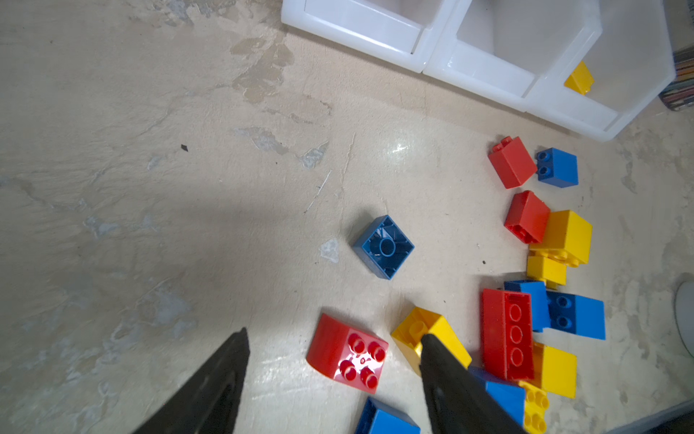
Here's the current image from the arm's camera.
If I drag the blue brick at x=531, y=286 straight toward the blue lego at x=384, y=247, which way does it move in the image, left or right?
[a] left [b] right

a

In the camera image, which side of the blue brick at x=531, y=286, right or left, is the one farther from the gripper?
[a] left [b] right

b

Which way, left or right in the camera's view, would the yellow brick at x=565, y=245 move if kicked on the side turned away from the blue lego at x=384, y=247?
[a] right [b] left

b

When laying out callouts, which side of the yellow brick at x=565, y=245, right or left, is farther from the gripper?
[a] right [b] left

a

